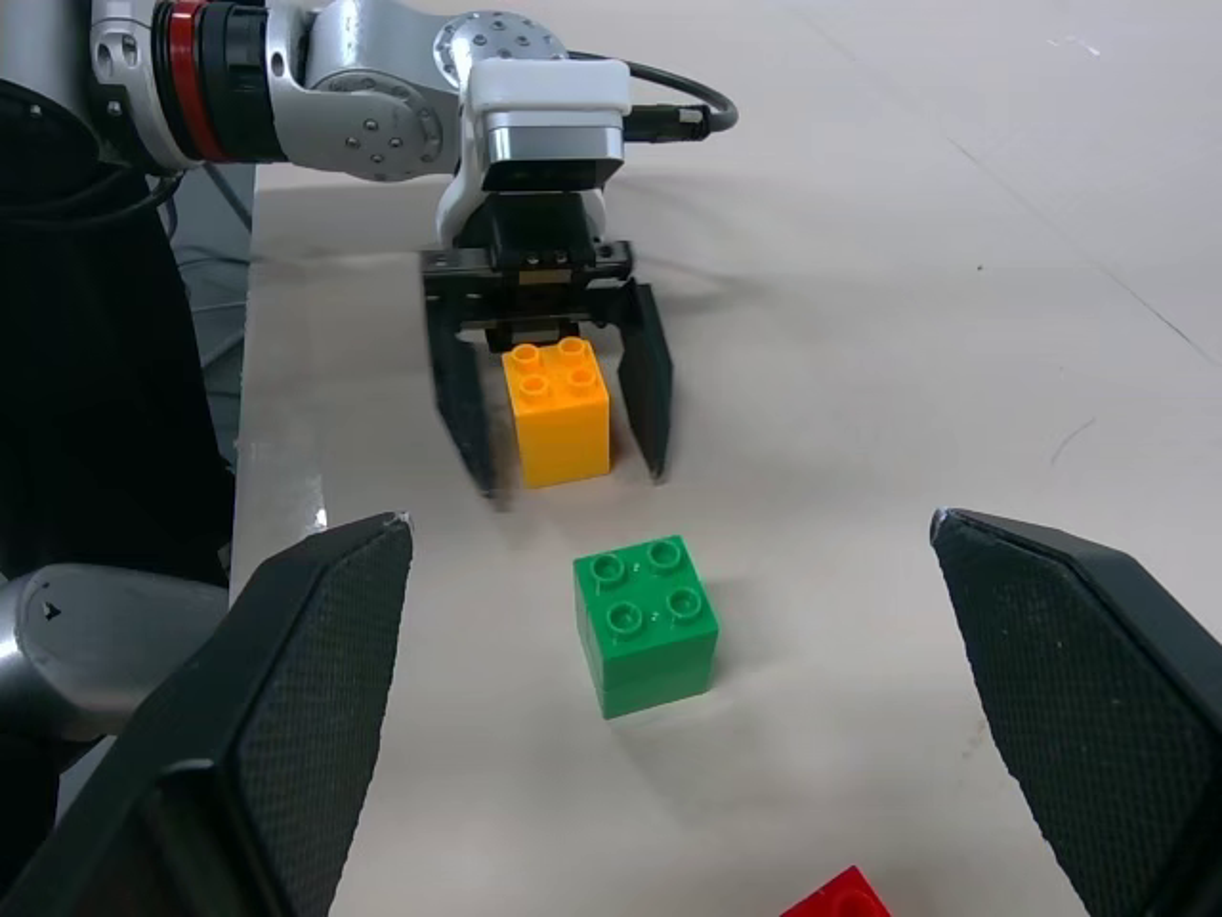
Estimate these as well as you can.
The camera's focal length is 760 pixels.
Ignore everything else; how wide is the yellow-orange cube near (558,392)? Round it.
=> 3 centimetres.
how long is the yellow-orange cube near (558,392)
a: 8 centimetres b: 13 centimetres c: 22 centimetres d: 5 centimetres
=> d
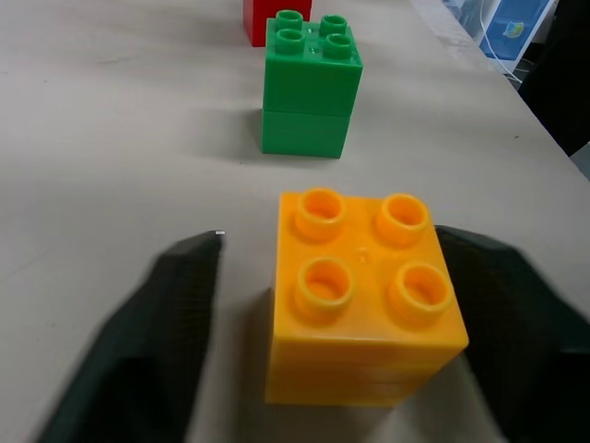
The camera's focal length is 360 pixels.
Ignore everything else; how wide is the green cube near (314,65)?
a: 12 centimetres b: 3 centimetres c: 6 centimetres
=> b
